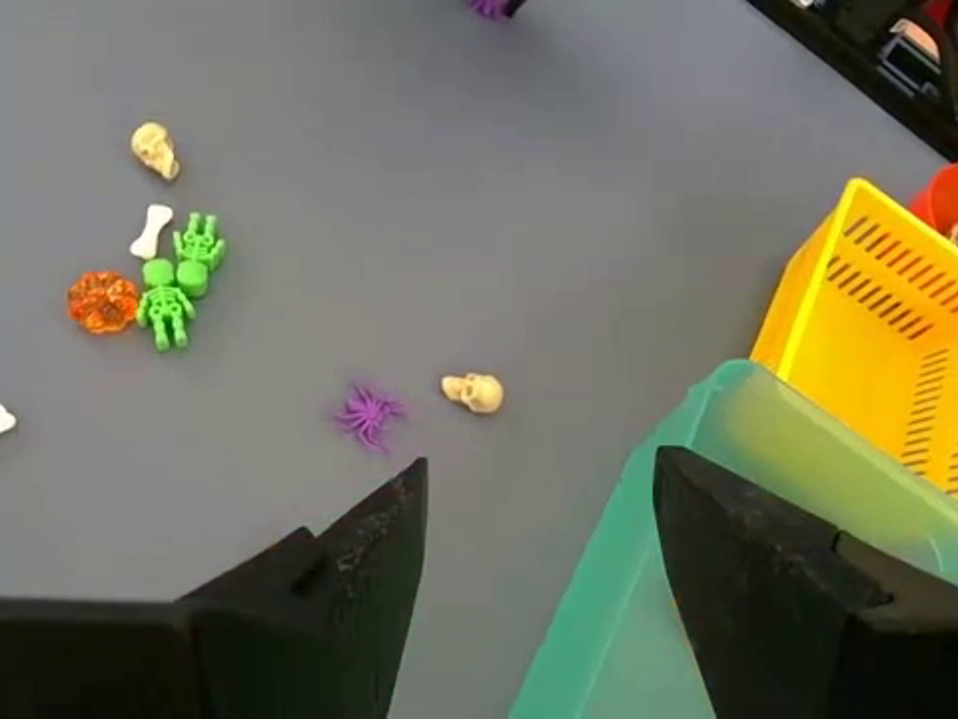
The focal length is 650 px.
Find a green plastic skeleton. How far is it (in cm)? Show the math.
Position in the image: (166, 308)
Endpoints: (140, 301), (195, 309)
Size in the image = √((195 − 140)² + (309 − 301)²) = 56 px
Actual size ≈ 2.0 cm
Depth = focal length × actual size ÷ size in the image = 650 × 2.0 ÷ 56 = 23.2 cm
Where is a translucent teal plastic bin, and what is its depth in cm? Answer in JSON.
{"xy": [573, 690], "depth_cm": 19.2}
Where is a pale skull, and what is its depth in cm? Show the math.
Position in the image: (152, 140)
Endpoints: (138, 129), (179, 170)
Size in the image = √((179 − 138)² + (170 − 129)²) = 58 px
Actual size ≈ 2.3 cm
Depth = focal length × actual size ÷ size in the image = 650 × 2.3 ÷ 58 = 25.8 cm
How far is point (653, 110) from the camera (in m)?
0.385
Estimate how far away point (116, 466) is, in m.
0.220
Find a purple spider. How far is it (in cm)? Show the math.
Position in the image: (370, 410)
Endpoints: (358, 440), (379, 395)
Size in the image = √((379 − 358)² + (440 − 395)²) = 50 px
Actual size ≈ 2.0 cm
Depth = focal length × actual size ÷ size in the image = 650 × 2.0 ÷ 50 = 26.0 cm
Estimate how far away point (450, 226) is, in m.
0.305
